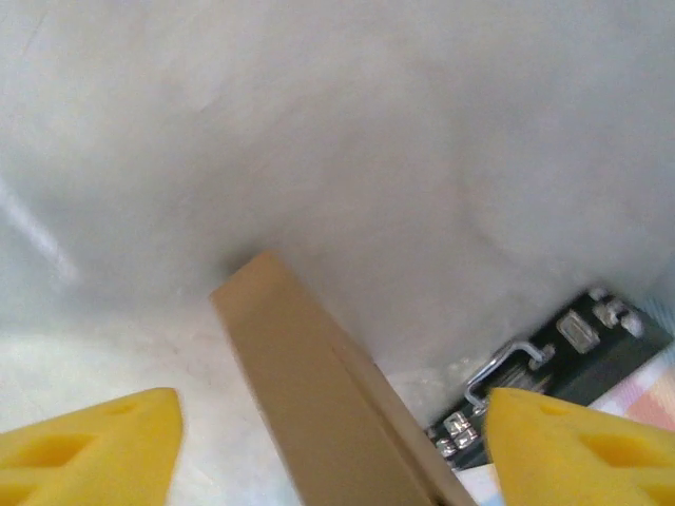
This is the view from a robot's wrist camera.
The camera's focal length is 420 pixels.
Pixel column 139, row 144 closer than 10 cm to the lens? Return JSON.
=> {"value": false}
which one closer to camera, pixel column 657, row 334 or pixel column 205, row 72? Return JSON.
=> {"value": "pixel column 205, row 72"}
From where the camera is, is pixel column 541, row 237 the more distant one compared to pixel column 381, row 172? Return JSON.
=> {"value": true}
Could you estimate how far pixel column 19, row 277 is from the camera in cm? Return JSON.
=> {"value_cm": 18.4}
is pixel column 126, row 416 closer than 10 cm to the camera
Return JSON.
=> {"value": true}
